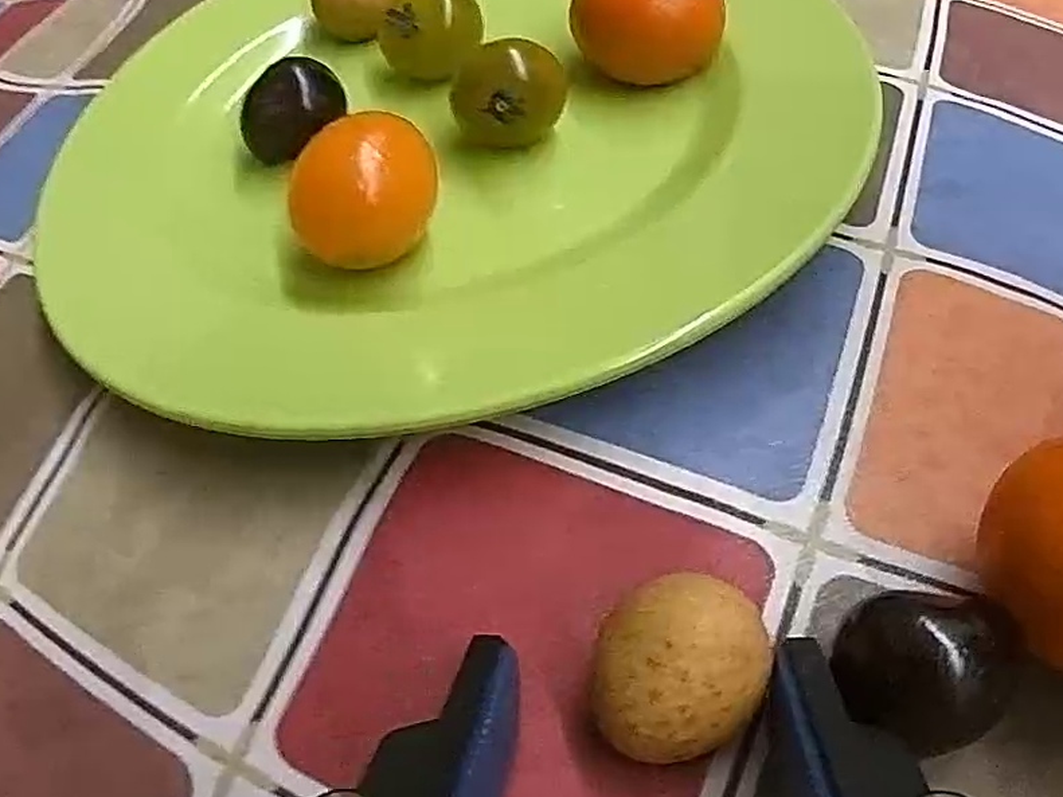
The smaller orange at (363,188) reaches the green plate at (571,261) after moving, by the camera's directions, 40 millimeters right, 13 millimeters down and 14 millimeters forward.
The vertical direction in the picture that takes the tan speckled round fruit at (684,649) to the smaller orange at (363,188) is up.
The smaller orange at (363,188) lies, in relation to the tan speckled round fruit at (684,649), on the left side of it in the image.
